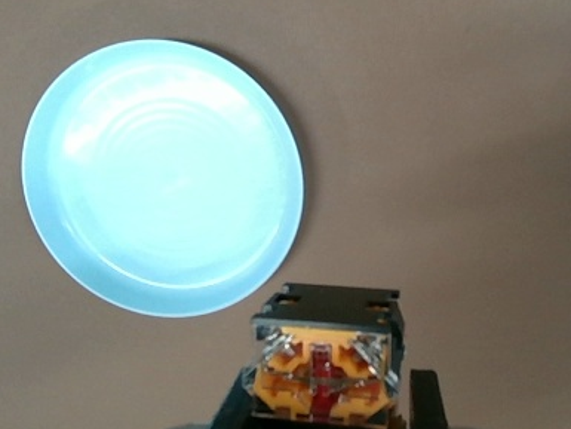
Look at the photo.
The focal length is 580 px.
Side to side, the width of the blue plate is about 18.5 cm.
Seen from the camera, the orange switch lies at a depth of 12.5 cm.
The camera sees the blue plate at a depth of 38.6 cm.
